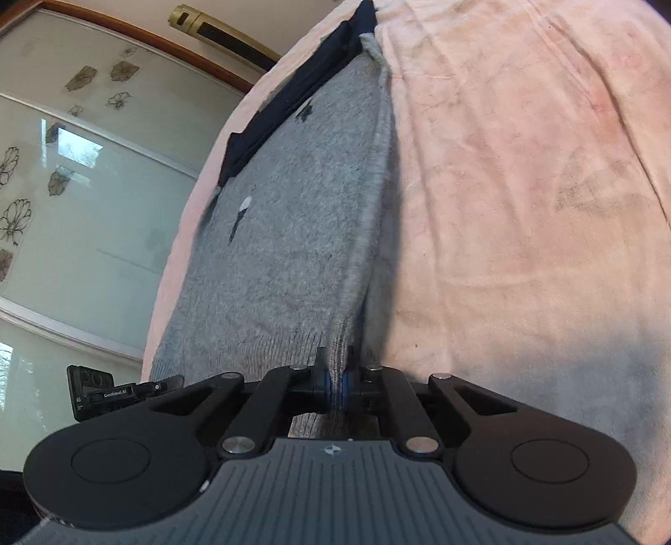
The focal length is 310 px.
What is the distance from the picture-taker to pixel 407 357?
0.424 feet

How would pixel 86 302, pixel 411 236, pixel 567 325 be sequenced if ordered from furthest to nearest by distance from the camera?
pixel 86 302 > pixel 411 236 > pixel 567 325

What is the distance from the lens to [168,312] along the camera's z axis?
54.7cm

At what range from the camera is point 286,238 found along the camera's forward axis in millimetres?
245

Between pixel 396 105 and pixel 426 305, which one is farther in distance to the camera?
pixel 396 105

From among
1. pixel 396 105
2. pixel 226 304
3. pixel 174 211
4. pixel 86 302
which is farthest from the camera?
pixel 174 211

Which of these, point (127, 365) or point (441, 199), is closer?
point (441, 199)

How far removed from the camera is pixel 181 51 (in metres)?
1.198

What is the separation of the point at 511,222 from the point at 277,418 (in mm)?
107

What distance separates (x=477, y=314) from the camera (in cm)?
11.0

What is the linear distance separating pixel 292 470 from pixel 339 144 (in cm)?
23.2

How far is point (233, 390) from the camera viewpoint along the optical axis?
0.264 ft

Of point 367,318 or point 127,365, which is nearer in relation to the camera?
point 367,318

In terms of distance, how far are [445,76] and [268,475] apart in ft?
0.708

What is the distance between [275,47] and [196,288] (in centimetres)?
146.0

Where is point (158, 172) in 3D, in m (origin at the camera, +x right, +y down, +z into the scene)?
(-0.686, -0.425, 1.028)

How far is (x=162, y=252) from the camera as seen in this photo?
0.979 m

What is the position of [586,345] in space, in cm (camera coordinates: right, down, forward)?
(8.1, 2.1, 7.5)

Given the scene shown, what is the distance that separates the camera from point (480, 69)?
13.7 cm

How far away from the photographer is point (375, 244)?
15.6 cm

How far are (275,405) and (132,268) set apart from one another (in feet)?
3.440

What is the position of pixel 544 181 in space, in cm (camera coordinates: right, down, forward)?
(8.3, -3.9, 9.8)

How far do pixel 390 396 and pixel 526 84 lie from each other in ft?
0.505
